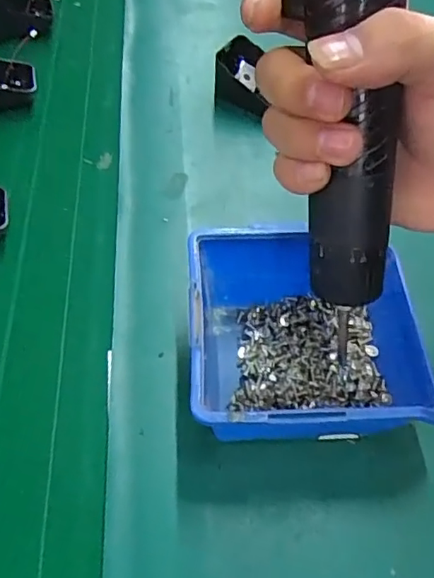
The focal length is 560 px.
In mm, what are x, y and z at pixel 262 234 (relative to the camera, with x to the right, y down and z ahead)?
(25, -31, 309)

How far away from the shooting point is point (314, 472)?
295 millimetres

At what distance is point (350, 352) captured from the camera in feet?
1.044

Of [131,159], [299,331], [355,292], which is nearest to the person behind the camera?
[355,292]

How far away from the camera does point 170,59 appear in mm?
504

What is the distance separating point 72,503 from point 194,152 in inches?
10.22

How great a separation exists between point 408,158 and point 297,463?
16.5 cm

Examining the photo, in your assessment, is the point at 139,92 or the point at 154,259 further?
the point at 139,92

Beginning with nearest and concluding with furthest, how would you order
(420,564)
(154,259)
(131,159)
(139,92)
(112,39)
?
(420,564) → (154,259) → (131,159) → (139,92) → (112,39)

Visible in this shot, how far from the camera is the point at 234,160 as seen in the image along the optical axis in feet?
1.420

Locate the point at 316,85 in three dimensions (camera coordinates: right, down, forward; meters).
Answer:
(0.035, -0.072, 0.193)

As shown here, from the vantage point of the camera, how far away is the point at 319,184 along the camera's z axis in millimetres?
215

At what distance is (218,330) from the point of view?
0.343m

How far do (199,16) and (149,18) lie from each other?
5.0cm

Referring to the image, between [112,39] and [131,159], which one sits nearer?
[131,159]

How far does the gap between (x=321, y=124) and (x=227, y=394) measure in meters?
0.166

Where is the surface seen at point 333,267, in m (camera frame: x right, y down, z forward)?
(0.050, -0.009, 0.242)

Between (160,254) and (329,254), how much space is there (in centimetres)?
16.5

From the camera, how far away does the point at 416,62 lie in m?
0.175

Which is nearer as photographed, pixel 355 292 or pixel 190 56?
pixel 355 292

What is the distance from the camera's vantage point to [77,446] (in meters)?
0.344

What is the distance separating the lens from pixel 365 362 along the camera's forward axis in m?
0.313

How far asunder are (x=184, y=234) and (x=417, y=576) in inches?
9.53
